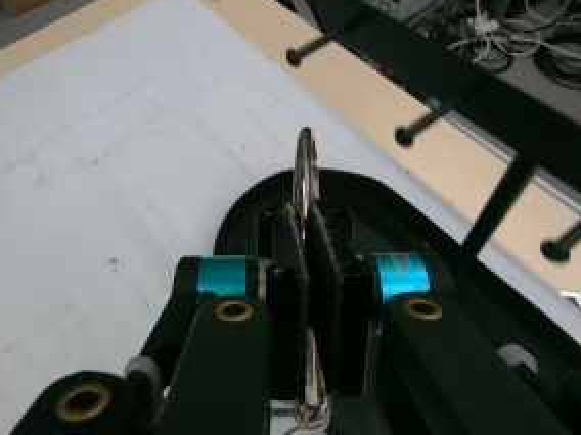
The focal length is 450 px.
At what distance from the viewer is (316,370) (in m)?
0.092

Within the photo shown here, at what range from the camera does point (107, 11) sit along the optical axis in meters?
0.562

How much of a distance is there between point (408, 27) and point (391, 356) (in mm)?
159

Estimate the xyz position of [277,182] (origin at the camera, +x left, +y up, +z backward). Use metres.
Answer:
(0.011, 0.028, -0.360)

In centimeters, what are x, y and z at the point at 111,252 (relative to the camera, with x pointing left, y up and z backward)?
(15.0, -2.9, -36.0)

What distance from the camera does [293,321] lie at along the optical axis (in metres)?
0.083

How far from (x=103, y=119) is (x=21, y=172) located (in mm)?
95

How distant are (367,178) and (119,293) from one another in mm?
214

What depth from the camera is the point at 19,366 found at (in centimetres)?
31.5

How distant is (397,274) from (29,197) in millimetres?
406

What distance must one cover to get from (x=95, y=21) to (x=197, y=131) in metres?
0.269

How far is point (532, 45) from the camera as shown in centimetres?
133.8

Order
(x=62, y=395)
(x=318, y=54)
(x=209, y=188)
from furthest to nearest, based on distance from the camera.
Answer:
(x=318, y=54), (x=209, y=188), (x=62, y=395)

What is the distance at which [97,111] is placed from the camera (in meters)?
0.445

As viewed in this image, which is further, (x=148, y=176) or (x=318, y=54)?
(x=318, y=54)

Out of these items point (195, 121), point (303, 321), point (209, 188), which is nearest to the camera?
point (303, 321)

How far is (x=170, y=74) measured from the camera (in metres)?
0.464

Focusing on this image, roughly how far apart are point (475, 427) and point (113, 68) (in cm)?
51.5

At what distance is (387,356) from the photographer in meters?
0.074

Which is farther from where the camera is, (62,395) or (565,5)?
(565,5)

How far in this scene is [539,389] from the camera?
0.214ft

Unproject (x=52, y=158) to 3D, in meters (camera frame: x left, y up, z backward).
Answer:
(0.234, 0.058, -0.416)
